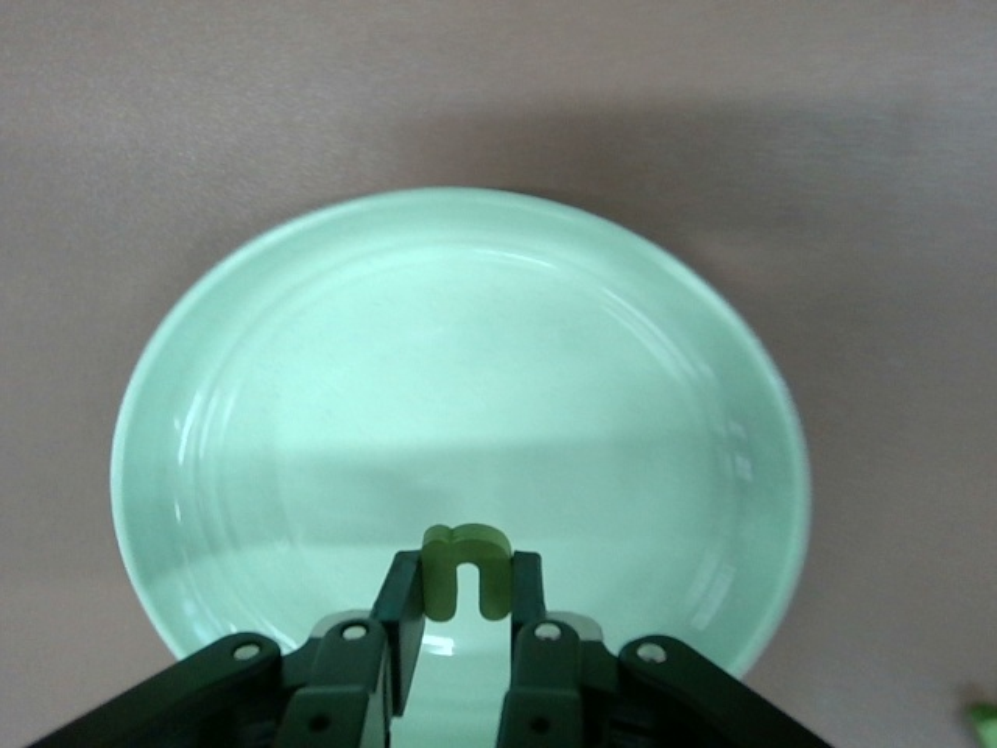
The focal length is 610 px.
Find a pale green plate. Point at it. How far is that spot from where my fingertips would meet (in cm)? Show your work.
Where the fingertips would meet: at (465, 608), depth ≈ 16.4 cm
Pale green plate: at (407, 362), depth ≈ 18.1 cm
Ahead = object depth − fingertip depth = 18.1 − 16.4 = 1.7 cm
Right of the fingertips ≈ -1.8 cm
Down from the fingertips ≈ -6.8 cm
Straight-line distance = √(ahead² + right² + down²) = √(1.7² + (-1.8)² + (-6.8)²) = 7.2 cm
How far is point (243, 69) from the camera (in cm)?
15.8
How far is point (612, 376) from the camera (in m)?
0.182
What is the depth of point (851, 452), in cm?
19.5
